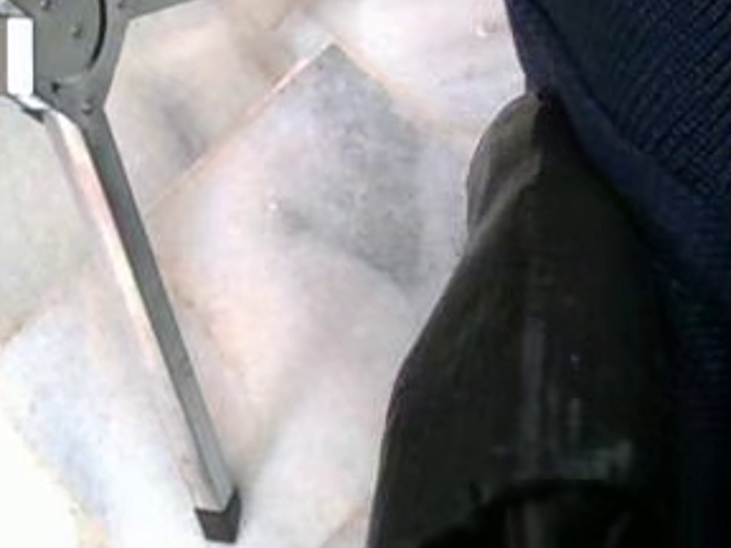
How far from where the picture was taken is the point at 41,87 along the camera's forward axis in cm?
45.8

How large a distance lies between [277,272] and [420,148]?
13.5 centimetres

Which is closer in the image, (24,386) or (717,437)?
(717,437)

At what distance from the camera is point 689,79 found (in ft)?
0.199

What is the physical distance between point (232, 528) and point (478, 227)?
68.1cm

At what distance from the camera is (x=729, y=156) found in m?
0.061

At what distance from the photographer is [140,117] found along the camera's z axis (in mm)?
805

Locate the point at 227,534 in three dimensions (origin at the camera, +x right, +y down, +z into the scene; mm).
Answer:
(-89, 171, 715)

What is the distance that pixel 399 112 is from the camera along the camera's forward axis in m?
0.754

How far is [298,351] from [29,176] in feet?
0.848

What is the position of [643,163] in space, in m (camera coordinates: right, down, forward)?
(0.017, -0.007, 0.062)

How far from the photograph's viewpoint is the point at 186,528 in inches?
28.86

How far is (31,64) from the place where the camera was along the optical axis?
1.476ft

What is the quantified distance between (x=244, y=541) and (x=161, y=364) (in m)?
0.183

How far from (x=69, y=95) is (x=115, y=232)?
8.4 centimetres

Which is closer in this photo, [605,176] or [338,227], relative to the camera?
[605,176]

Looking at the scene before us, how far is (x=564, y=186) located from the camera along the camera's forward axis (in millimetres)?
63

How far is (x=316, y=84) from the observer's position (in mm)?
775

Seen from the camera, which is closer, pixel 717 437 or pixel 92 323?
pixel 717 437

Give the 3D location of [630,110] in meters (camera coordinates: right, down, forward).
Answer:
(0.017, -0.010, 0.063)

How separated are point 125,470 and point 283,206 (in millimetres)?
212
